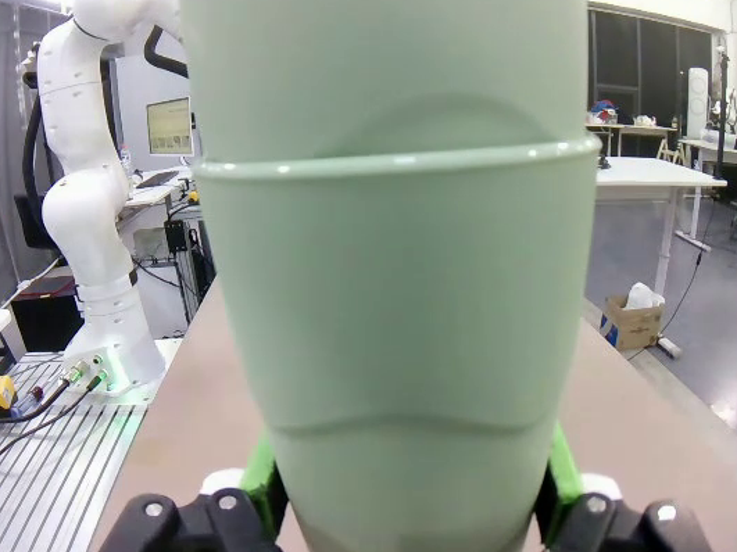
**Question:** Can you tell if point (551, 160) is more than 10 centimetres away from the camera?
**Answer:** no

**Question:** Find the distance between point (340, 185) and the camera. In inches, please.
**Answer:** It's about 2.3 inches away.

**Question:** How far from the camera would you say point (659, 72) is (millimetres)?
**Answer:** Roughly 5385 millimetres from the viewpoint.

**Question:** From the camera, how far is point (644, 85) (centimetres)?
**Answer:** The camera is 547.7 centimetres from point (644, 85).

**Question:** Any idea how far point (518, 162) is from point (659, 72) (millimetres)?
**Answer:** They're about 7059 millimetres apart.

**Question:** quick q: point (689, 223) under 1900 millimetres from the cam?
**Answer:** no

